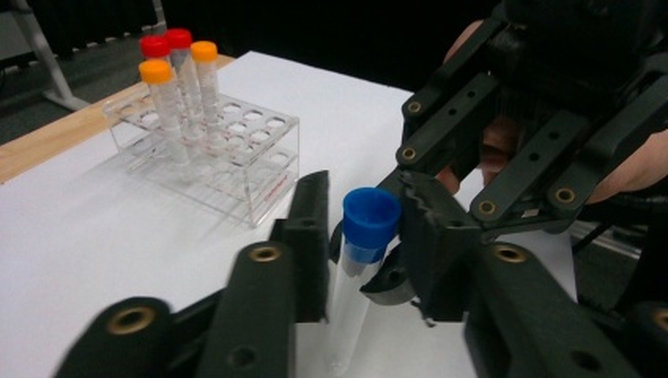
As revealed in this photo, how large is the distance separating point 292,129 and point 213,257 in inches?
5.04

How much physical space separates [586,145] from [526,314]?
79mm

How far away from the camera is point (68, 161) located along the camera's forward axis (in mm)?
346

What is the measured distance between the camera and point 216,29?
4.489ft

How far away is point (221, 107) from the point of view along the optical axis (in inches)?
12.39

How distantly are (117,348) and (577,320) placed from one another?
0.232 ft

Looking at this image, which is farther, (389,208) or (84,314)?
(84,314)

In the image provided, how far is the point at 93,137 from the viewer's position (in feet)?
1.24

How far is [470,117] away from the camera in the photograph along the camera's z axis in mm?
136

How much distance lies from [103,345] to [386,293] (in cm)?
8.1

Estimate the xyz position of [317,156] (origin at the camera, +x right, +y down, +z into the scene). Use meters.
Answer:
(-0.019, -0.037, 0.385)

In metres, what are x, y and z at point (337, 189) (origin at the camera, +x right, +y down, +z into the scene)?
(0.004, 0.000, 0.346)

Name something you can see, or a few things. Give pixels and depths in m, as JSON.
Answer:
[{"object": "blue cap", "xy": [371, 221], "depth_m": 0.097}]

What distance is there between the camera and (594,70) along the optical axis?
0.12 metres

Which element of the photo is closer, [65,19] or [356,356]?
[356,356]

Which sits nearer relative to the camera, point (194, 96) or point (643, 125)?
point (643, 125)

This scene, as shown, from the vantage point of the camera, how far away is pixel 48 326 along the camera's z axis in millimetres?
225

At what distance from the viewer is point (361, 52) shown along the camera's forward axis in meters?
0.97
